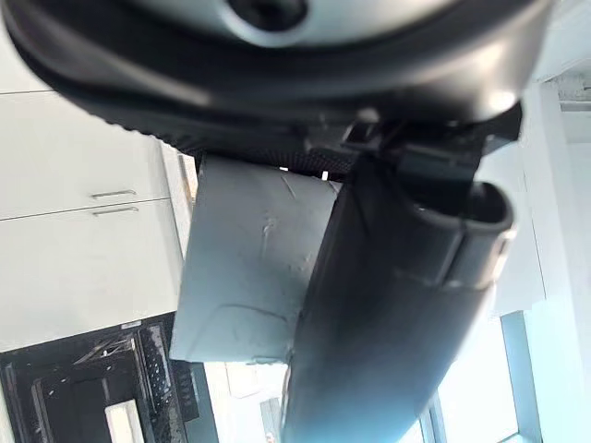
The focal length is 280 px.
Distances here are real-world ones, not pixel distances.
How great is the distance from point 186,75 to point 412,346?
0.073 metres

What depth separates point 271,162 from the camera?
0.281ft

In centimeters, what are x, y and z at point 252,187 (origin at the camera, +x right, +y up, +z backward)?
(-1.8, 1.4, -8.9)

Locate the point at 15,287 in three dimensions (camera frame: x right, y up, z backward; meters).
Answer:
(-1.036, -0.196, -0.975)

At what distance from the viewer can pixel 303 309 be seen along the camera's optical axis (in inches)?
3.20

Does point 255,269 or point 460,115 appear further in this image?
point 255,269

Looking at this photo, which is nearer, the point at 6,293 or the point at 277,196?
the point at 277,196

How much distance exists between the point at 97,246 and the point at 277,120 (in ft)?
4.185

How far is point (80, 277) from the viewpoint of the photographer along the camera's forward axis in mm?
1031

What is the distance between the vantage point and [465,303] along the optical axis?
0.202ft

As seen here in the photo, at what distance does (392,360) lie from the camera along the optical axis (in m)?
0.069

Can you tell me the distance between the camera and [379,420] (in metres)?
0.077

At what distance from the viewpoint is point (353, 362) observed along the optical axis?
7.0cm

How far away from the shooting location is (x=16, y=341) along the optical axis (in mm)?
962

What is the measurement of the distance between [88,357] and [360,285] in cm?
120.7

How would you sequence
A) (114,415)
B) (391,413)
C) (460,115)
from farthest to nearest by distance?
(114,415) > (391,413) > (460,115)

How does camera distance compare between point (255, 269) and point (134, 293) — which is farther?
point (134, 293)

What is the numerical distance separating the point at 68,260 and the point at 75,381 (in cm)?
43.1

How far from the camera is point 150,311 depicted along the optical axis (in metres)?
1.083

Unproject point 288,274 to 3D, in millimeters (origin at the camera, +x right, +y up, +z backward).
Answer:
(-6, -14, -89)

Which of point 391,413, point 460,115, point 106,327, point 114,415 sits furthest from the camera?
point 106,327

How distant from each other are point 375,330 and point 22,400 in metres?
1.453

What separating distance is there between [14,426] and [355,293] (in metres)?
1.505
